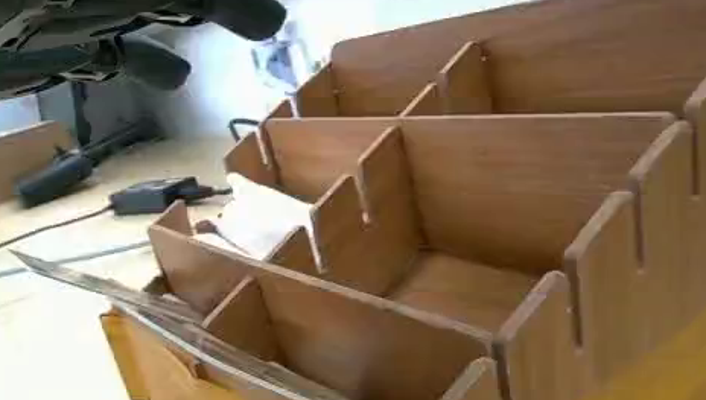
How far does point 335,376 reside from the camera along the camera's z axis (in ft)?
0.638

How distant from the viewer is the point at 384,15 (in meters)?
0.578

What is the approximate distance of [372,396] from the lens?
18.2 cm

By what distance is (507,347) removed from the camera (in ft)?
0.441

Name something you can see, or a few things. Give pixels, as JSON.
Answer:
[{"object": "card", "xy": [224, 342]}]
